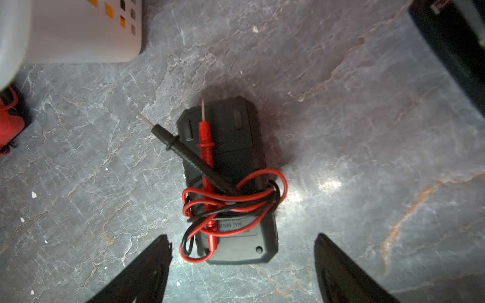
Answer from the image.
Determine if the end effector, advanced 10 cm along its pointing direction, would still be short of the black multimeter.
No.
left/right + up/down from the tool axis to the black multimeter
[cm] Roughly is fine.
1 cm to the left / 5 cm up.
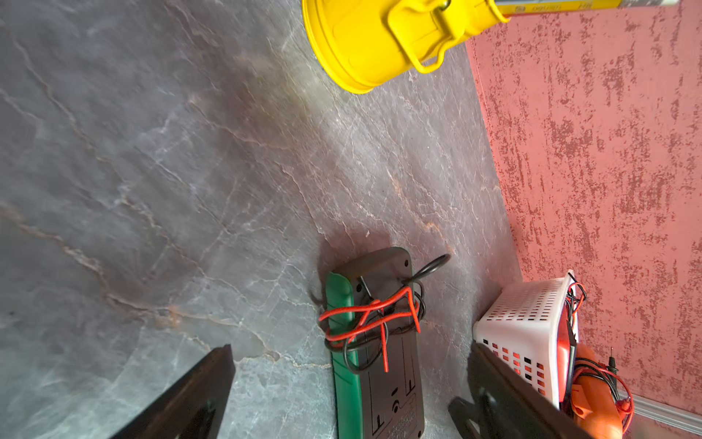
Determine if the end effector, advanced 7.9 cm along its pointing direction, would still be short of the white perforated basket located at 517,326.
Yes.
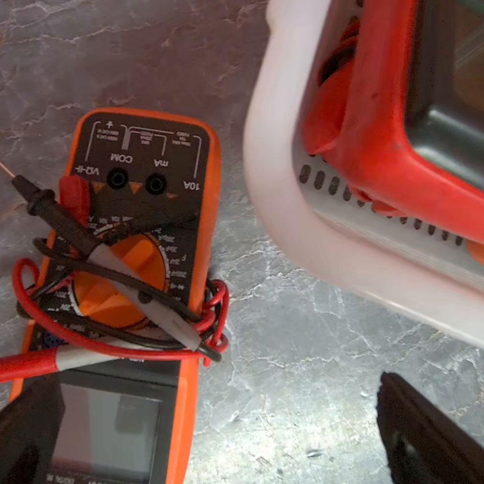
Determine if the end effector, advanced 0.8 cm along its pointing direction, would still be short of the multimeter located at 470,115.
Yes.
